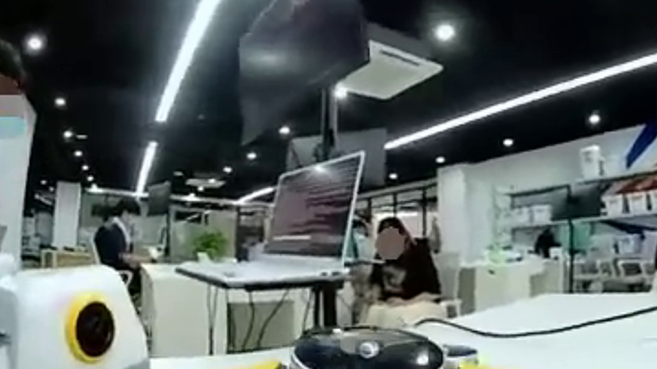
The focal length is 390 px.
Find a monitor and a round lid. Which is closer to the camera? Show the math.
Monitor: pixel (315, 201), depth ≈ 86.0 cm
Round lid: pixel (359, 366), depth ≈ 10.1 cm
Comparison: 10.1 < 86.0
Closer to the camera: round lid
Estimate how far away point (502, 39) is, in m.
3.345
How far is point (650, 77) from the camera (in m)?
3.633
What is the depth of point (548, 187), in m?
5.031
